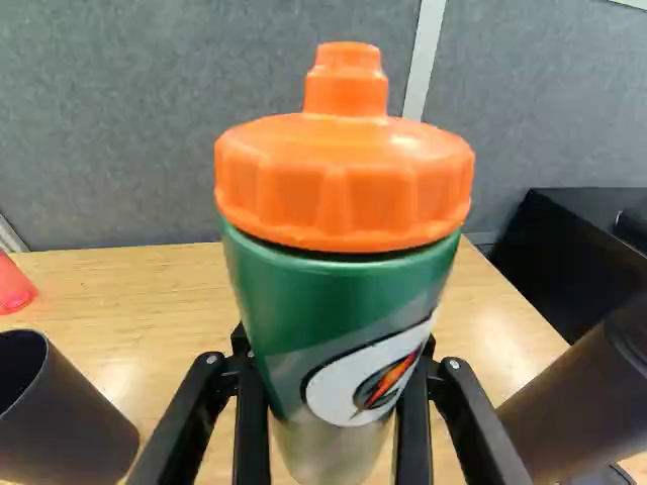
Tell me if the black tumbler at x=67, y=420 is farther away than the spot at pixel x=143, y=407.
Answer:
Nope.
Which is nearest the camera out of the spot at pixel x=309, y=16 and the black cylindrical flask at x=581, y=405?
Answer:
Closer: the black cylindrical flask at x=581, y=405
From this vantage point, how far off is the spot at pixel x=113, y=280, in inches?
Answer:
That's 17.6 in.
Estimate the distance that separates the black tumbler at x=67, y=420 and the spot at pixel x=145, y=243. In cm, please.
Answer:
Straight line: 48.3 cm.
